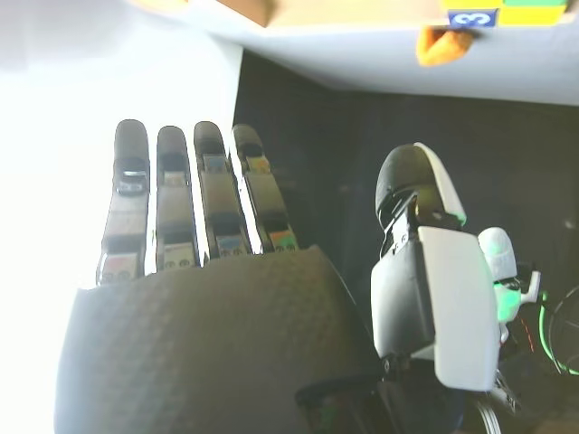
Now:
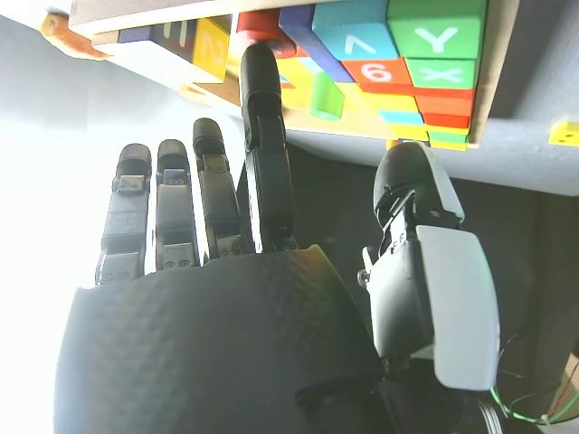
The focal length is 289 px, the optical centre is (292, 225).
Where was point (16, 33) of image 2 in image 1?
out of view
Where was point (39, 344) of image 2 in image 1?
[35, 324]
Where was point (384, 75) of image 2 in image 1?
out of view
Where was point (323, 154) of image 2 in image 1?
[333, 83]
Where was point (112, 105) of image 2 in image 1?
[57, 33]
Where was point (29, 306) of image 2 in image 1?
[12, 286]
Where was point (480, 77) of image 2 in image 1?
out of view
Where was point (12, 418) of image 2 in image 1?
[25, 398]
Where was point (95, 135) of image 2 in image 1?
[44, 75]
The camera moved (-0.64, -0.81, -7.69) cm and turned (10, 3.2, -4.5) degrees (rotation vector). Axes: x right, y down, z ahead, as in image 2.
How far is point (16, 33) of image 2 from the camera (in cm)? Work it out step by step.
Match in image 1: out of view, so can't triangulate
Estimated depth ≈ 30.2 cm
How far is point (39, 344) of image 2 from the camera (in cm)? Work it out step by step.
Match in image 1: (35, 324)
Lens distortion: too large to triangulate
Estimated depth ≈ 39.0 cm
